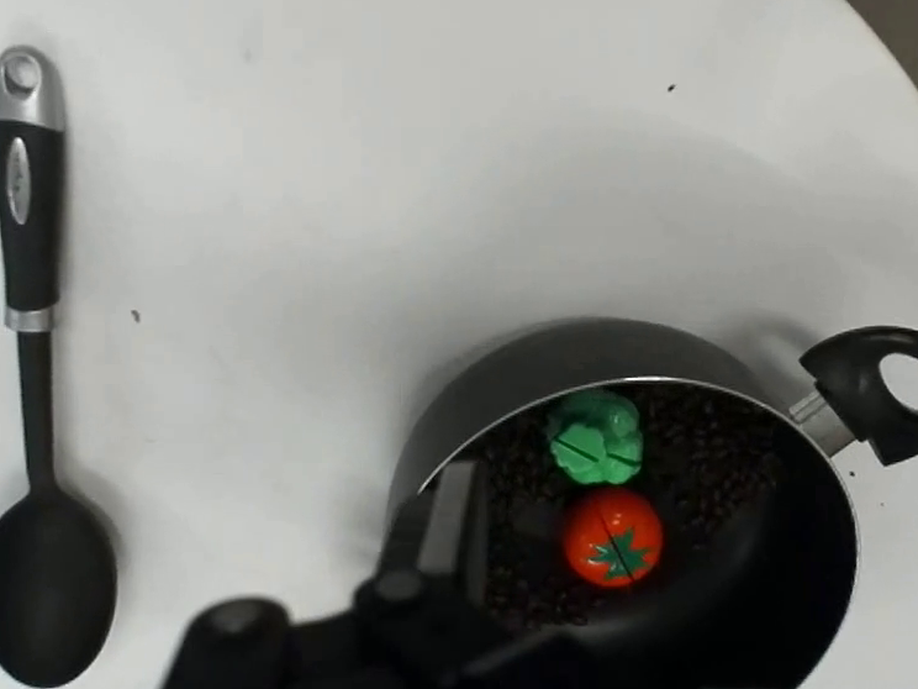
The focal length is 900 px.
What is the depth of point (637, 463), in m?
0.49
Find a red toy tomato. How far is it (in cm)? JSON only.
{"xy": [611, 527], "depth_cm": 51.5}
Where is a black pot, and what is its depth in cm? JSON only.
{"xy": [732, 626], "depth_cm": 56.3}
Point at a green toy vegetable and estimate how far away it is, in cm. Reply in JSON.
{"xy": [594, 422], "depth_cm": 48.5}
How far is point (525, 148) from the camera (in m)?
0.46
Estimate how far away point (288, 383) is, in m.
0.49
